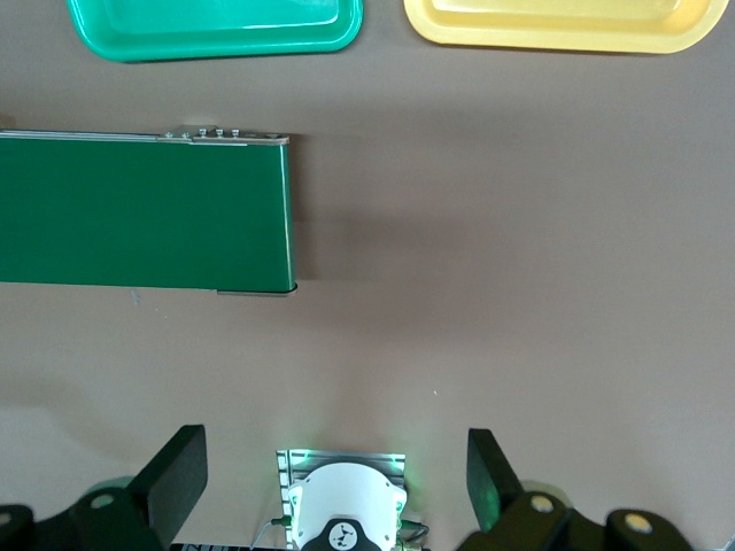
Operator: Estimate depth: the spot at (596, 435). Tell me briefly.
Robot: It's roughly 64.2 cm from the lens.
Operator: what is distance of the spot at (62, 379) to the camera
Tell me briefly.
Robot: It's roughly 62.3 cm from the lens.
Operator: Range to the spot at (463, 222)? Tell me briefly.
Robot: That's 48.8 cm.
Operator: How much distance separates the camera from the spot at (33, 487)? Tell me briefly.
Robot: 74.2 cm, roughly.
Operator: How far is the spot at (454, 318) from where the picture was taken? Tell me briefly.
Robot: It's about 55.0 cm away.
